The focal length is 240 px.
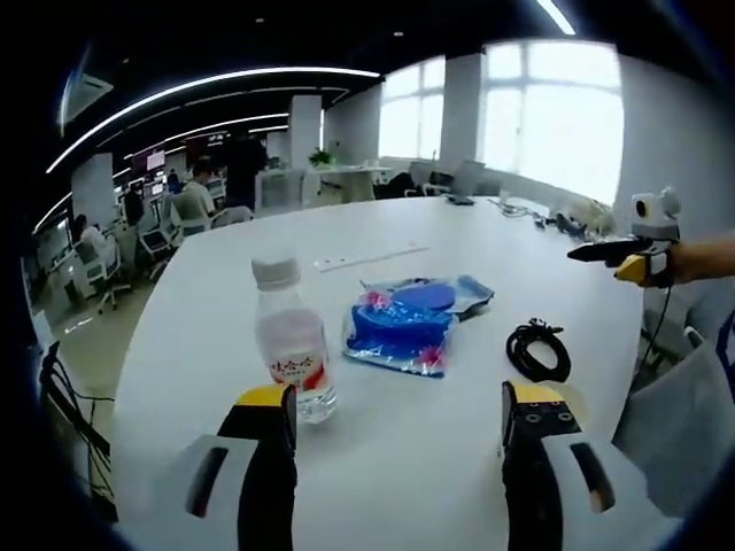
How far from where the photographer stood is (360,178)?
3.373m

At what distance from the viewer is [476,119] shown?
2.359m

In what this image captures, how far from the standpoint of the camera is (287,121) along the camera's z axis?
463.8 cm

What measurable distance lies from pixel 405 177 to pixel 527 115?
161.5 cm

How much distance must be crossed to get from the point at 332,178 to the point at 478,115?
3720mm

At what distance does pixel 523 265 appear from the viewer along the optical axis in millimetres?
574

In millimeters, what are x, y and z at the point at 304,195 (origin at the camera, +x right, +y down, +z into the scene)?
(-737, -741, 1875)

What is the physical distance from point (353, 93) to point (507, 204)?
5.223 metres

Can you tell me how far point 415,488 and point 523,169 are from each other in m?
2.816

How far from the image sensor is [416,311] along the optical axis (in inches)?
13.88

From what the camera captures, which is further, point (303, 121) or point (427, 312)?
point (303, 121)

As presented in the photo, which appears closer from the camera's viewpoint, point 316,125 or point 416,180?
point 416,180

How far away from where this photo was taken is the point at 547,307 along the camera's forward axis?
413 millimetres

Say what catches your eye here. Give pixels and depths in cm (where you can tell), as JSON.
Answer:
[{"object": "clear water bottle", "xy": [293, 339]}, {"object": "white table", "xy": [494, 230], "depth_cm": 83.2}, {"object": "thin white strip", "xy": [370, 257], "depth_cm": 56.7}, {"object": "coiled black cable", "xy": [512, 351]}]

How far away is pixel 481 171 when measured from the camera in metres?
1.940

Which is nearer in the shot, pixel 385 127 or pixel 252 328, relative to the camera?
pixel 252 328

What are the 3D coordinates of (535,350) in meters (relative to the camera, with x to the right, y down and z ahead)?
(0.218, 0.102, 0.313)

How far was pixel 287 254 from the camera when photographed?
150 mm
